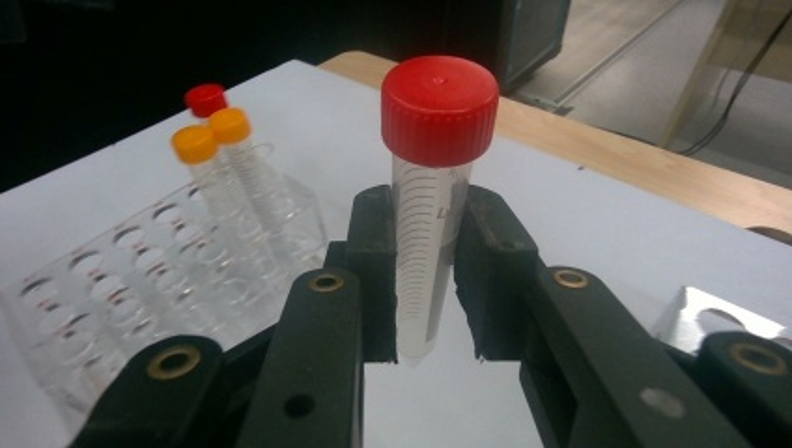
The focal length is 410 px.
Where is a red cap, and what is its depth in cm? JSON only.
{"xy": [438, 88], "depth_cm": 6.5}
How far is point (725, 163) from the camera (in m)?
1.389
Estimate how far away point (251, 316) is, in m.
0.258
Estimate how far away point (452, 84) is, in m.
0.065
